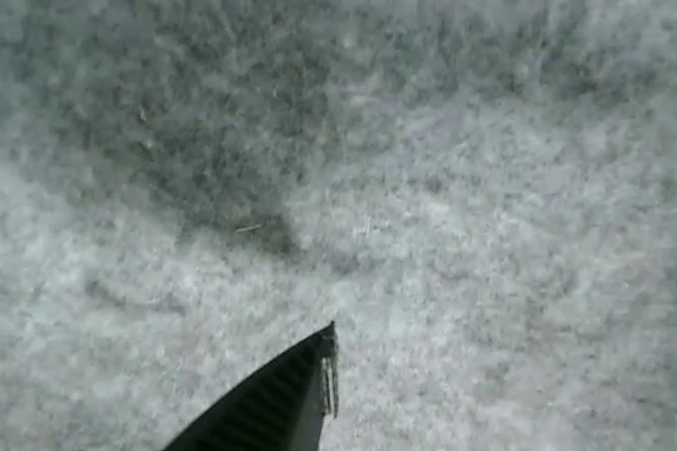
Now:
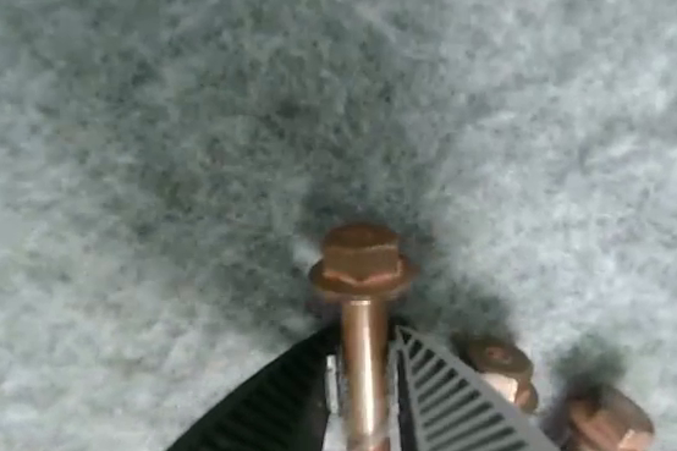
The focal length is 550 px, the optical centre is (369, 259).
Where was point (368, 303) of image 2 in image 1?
moved
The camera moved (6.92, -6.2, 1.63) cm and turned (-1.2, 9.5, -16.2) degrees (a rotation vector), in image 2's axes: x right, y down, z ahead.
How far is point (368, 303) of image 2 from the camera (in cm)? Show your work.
Match in image 1: it moved, so can't triangulate
Depth: about 10.4 cm
